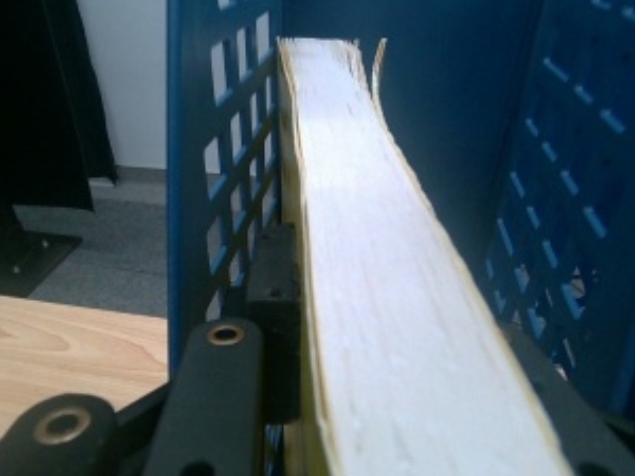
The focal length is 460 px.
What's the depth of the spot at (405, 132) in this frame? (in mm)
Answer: 172 millimetres
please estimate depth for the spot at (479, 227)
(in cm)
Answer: 18.2 centimetres
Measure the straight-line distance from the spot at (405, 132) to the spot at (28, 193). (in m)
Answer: 1.488 metres
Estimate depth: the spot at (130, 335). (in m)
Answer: 0.340 metres
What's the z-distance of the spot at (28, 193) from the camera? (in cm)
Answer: 134.4 centimetres
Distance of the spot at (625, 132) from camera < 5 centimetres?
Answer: No
